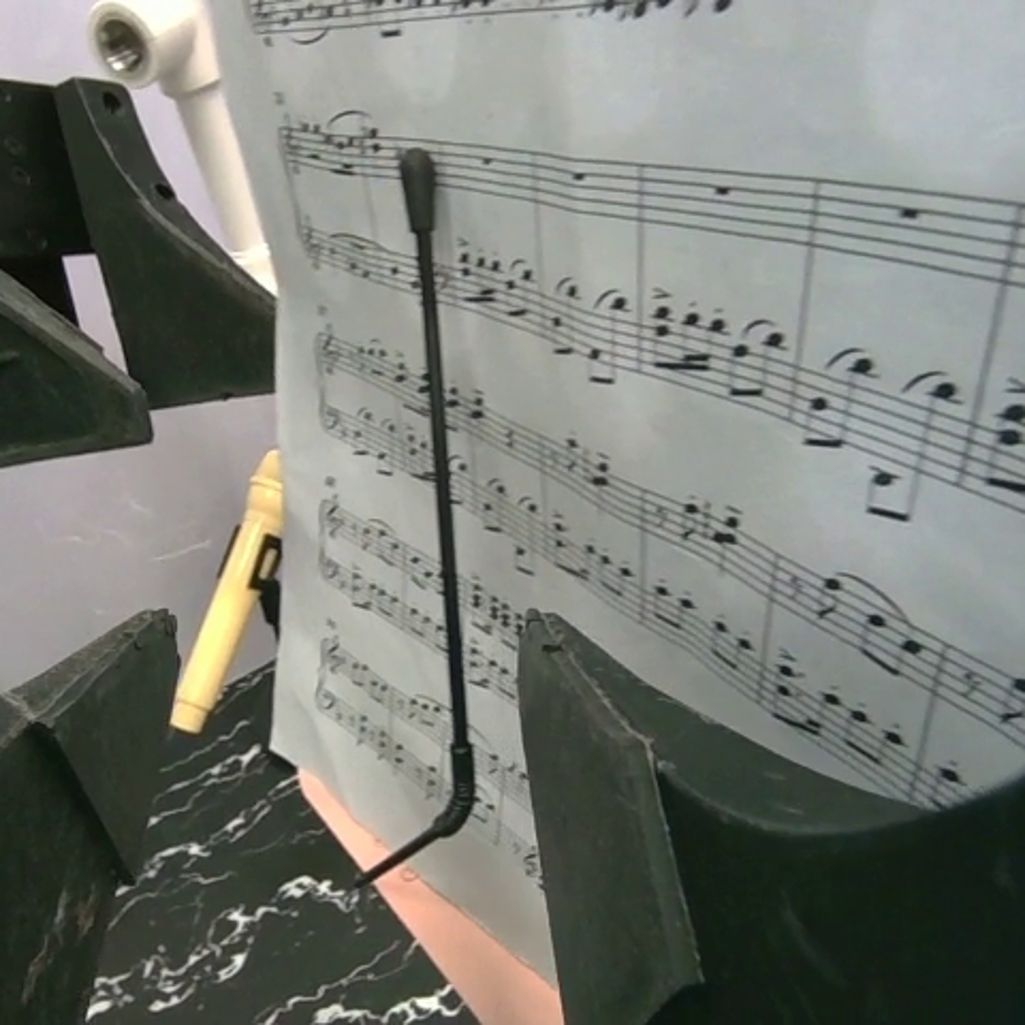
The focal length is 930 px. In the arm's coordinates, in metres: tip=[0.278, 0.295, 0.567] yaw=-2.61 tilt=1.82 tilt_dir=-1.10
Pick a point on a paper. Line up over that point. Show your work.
Paper: pixel (868, 244)
Going straight down, the gripper lands at: (467, 985)
Error right in the picture ≈ 0.070 m
Error up in the picture ≈ -0.021 m, after correcting for the viewing angle (in raw pixels, the point is above the landing spot)
Picture right, in the arm's axes = (cos(yaw), sin(yaw)) = (cos(-2.61), sin(-2.61)) = (-0.862, -0.507)
Picture up, in the arm's axes = (-sin(yaw), cos(yaw)) = (0.507, -0.862)
Move = error right × picture right + error up × picture up = 0.070 × (-0.862, -0.507) + (-0.021) × (0.507, -0.862) = (-0.071, -0.017) m
Goal = tip + move = (0.278, 0.295) + (-0.071, -0.017) = (0.207, 0.278) m
Length of the move = √((-0.071)² + (-0.017)²) = 0.073 m
Lined up already (within 0.02 m)? 0.073 ≥ 0.02, so no
